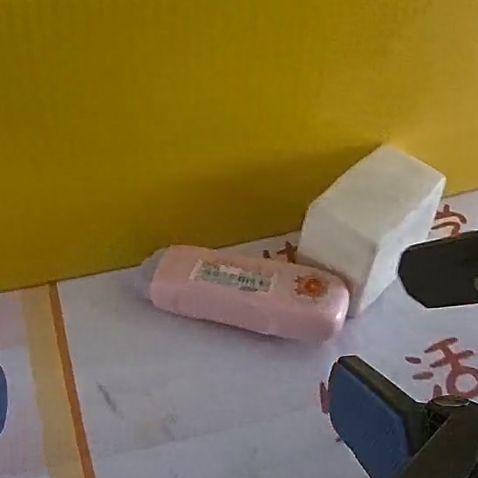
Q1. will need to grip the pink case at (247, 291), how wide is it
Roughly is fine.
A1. about 0.03 meters

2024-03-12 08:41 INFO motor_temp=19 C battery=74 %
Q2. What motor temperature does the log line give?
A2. The log line gives a motor temperature of 19 C.

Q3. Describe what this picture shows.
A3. A pink rounded object with a label lies beside a white block on a pale surface with red characters, in front of a yellow wall-like panel, with dark gripper fingers at the right.

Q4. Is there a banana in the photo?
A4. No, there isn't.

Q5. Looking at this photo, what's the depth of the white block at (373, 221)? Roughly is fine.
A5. about 0.21 meters

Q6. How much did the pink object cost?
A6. Can't tell from the photo.

